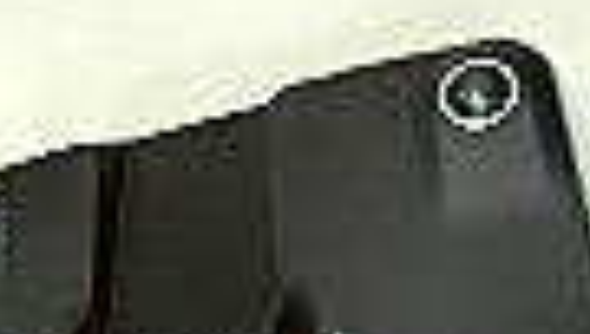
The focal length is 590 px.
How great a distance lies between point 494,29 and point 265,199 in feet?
1.318

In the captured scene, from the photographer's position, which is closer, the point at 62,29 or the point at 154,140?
the point at 154,140

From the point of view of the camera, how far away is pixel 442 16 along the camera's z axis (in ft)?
2.653

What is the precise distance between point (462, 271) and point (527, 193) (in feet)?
0.238

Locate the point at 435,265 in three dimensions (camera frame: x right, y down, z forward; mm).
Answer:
(103, 74, 454)

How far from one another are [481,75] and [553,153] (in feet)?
0.257

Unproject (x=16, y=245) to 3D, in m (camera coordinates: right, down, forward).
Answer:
(-0.303, 0.085, 0.608)

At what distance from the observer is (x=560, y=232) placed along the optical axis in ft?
1.437

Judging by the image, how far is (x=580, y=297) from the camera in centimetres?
42.0

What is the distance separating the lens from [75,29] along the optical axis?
1.010 m

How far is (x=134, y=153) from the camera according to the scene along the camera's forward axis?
0.647 meters

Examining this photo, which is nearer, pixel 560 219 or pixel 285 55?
pixel 560 219

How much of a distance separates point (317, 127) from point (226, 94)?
39.5 centimetres

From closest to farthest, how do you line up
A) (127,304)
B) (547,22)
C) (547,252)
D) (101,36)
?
(547,252), (127,304), (547,22), (101,36)

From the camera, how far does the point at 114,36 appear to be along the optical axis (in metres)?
0.977

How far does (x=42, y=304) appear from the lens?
568 millimetres

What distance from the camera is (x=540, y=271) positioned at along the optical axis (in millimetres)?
433

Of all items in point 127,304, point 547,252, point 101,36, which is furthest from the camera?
point 101,36

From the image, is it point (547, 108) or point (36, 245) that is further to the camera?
point (36, 245)

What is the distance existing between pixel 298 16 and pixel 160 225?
1.376 ft

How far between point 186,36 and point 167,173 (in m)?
0.379

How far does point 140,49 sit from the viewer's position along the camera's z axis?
37.59 inches

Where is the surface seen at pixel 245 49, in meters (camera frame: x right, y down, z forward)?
(-0.075, -0.174, 0.894)
